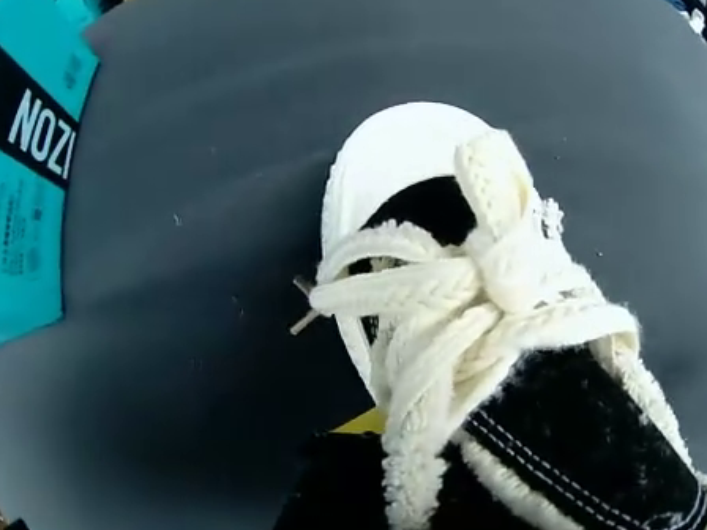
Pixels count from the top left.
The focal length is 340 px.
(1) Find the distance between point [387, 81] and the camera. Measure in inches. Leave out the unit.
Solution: 6.9
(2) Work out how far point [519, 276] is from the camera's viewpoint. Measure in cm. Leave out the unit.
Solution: 6.2
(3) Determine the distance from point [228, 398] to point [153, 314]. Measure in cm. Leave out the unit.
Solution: 6.0
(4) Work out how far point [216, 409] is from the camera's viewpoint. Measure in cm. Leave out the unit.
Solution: 14.6
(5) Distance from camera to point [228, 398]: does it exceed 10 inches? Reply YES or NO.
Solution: NO
